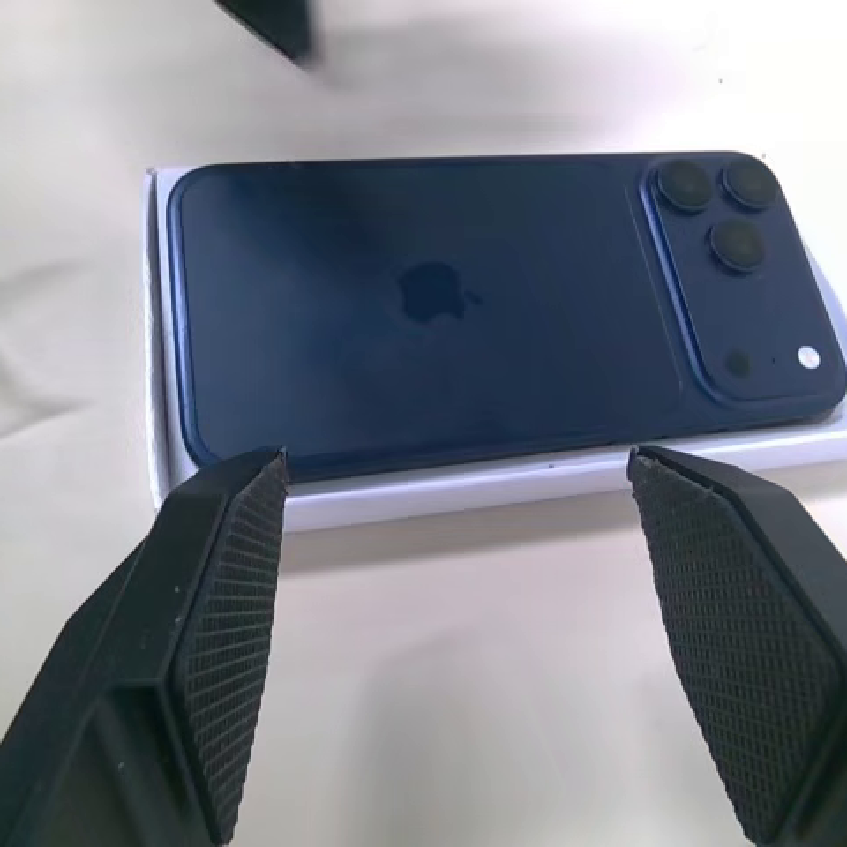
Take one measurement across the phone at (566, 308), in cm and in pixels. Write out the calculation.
Physical size ≈ 15.2 cm
Endpoints: (174, 327), (819, 297)
Apparent size = √((819 − 174)² + (327 − 297)²) = 646 px
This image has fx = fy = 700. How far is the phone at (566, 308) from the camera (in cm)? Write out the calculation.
Depth = focal length × physical size / apparent size = 700 × 15.2 / 646 = 16.5 cm
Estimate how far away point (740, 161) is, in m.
0.18
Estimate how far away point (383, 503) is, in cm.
14.4
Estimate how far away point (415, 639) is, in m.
0.14
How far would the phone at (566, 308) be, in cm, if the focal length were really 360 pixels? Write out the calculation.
Depth = focal length × physical size / apparent size = 360 × 15.2 / 646 = 8.5 cm
